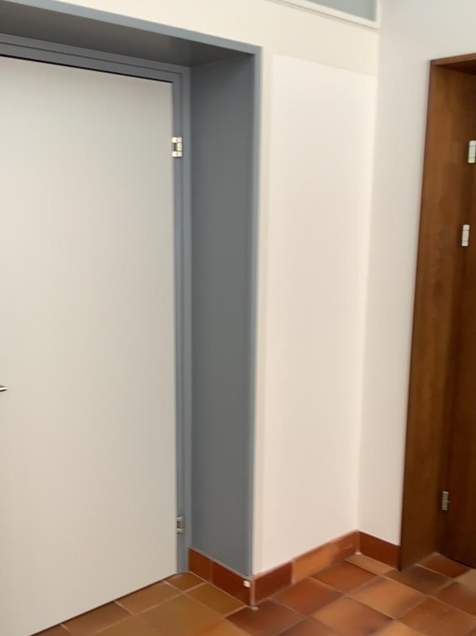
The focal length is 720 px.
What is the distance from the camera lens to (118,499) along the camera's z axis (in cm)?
298

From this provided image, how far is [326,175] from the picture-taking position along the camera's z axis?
304 centimetres

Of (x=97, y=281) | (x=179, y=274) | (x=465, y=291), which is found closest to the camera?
(x=97, y=281)

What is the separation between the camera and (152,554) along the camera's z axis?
3135 millimetres

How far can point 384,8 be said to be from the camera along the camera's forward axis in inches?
122

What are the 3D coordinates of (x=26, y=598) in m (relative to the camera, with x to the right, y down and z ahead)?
(-0.81, 1.07, 2.71)

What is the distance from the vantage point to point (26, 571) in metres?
2.70

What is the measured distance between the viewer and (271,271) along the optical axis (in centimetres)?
288

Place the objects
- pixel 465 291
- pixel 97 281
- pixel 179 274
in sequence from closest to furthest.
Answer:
pixel 97 281 < pixel 179 274 < pixel 465 291

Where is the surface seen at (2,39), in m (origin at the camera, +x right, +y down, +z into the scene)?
(-0.76, -0.90, 2.38)

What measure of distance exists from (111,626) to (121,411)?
840mm

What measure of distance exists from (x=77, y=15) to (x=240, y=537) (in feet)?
6.73

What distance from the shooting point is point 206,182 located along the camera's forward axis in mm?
2899

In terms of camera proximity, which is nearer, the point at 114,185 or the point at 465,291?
the point at 114,185

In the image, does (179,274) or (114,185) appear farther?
(179,274)

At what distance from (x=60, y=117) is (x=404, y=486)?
212 centimetres

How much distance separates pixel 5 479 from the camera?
2605mm

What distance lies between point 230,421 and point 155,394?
13.6 inches

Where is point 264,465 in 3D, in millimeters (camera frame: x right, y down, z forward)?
(112, 615, 2987)

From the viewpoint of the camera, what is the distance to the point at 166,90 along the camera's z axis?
2.88 meters

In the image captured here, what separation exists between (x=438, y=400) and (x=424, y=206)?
0.87 meters

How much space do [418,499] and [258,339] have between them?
3.71 ft
